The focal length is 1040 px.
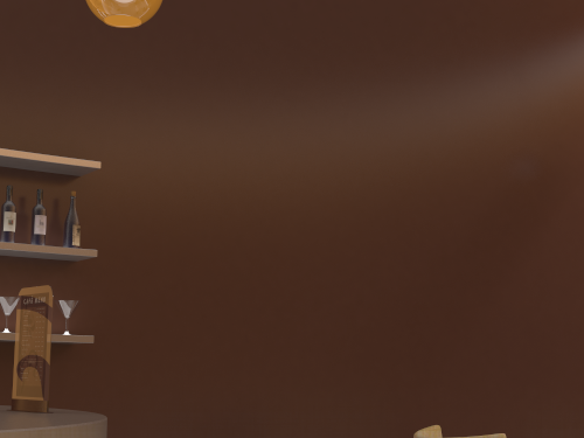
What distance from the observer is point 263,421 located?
5681 millimetres

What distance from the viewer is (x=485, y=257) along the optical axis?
20.6 feet

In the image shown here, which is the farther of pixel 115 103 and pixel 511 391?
pixel 511 391

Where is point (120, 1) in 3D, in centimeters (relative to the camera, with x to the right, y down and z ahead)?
(-61, -77, 365)

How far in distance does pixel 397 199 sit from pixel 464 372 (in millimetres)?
1084

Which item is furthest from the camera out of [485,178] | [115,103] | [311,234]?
[485,178]

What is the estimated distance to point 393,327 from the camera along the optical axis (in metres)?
6.05

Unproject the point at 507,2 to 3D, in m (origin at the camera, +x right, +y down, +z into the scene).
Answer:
(1.36, -1.36, 6.58)

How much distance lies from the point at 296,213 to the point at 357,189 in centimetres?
42

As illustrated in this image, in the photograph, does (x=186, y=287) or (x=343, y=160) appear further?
(x=343, y=160)

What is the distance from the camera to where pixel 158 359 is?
5456 millimetres

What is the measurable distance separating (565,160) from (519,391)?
1.46m

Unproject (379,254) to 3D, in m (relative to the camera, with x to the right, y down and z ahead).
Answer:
(0.51, 0.20, 6.08)

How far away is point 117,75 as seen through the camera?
5.54 m

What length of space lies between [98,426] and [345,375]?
3.19 meters

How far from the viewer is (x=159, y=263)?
18.1ft

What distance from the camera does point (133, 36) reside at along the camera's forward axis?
221 inches

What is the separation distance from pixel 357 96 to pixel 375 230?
81cm

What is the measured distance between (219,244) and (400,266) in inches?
44.2

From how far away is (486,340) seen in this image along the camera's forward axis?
621 cm

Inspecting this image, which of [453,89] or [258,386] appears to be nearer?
[258,386]

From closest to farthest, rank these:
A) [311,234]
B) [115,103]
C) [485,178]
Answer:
[115,103] < [311,234] < [485,178]

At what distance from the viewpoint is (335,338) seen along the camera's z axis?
5917 mm
